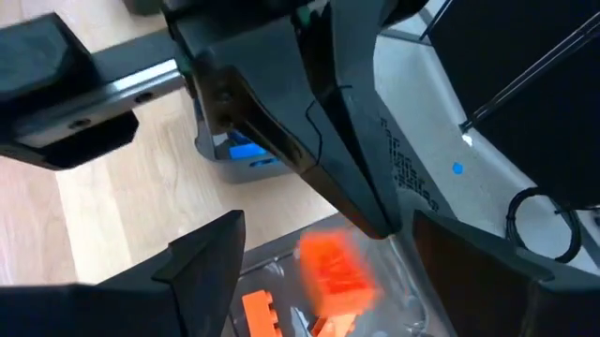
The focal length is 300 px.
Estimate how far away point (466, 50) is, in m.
1.36
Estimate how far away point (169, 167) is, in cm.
32.0
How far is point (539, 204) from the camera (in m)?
1.29
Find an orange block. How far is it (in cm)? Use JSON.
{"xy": [261, 315], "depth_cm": 25.0}
